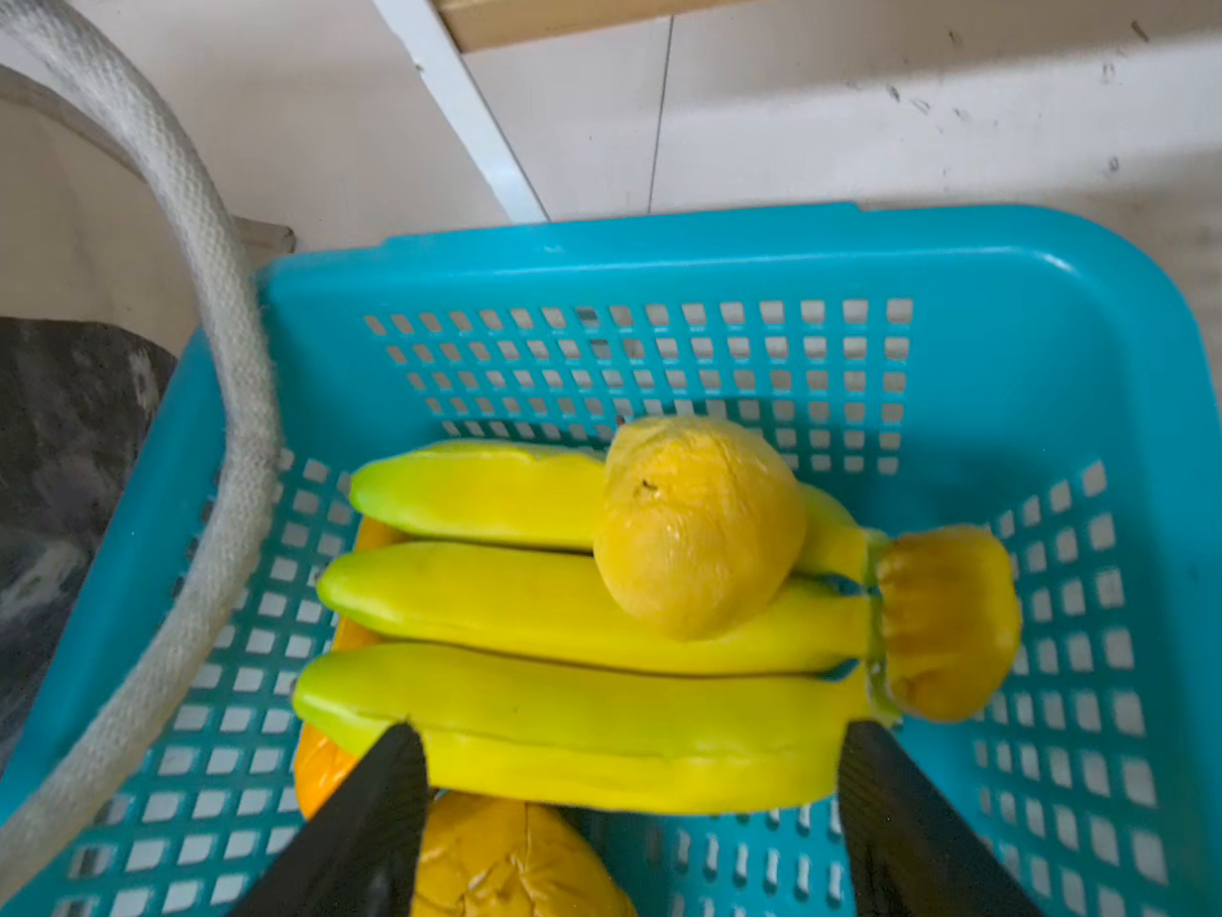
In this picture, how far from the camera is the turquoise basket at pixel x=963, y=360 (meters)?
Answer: 0.172 meters
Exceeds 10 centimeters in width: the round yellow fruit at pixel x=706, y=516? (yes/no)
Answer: no
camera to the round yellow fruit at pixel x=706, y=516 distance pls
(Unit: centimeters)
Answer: 15.8 centimeters
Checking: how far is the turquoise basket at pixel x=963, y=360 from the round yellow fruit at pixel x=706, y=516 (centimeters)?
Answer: 7.8 centimeters
